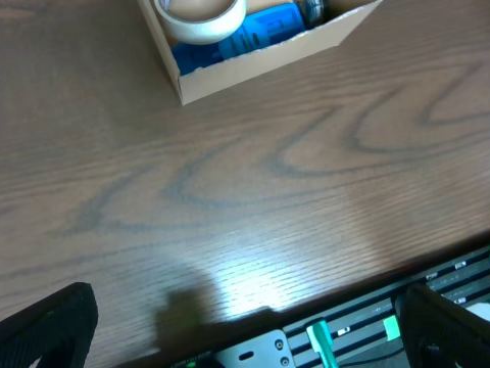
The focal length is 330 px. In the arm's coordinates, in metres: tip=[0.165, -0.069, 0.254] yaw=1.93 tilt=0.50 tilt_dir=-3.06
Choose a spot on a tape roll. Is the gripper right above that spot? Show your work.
Tape roll: at (203, 32)
Spot straight below the gripper: (208, 223)
Offset right in the picture ~ -0.008 m
Offset up in the picture ~ 0.186 m
Picture right, in the arm's axes = (cos(yaw), sin(yaw)) = (cos(1.93), sin(1.93)) = (-0.352, 0.936)
Picture up, in the arm's axes = (-sin(yaw), cos(yaw)) = (-0.936, -0.352)
Move = offset right * picture right + offset up * picture up = -0.008 * (-0.352, 0.936) + 0.186 * (-0.936, -0.352) = (-0.171, -0.073) m
New position = tip + move = (0.165, -0.069) + (-0.171, -0.073) = (-0.006, -0.142) m
Length of the move = sqrt((-0.171)**2 + (-0.073)**2) = 0.186 m
Lined up (within 0.02 m)? 0.186 >= 0.02, so no
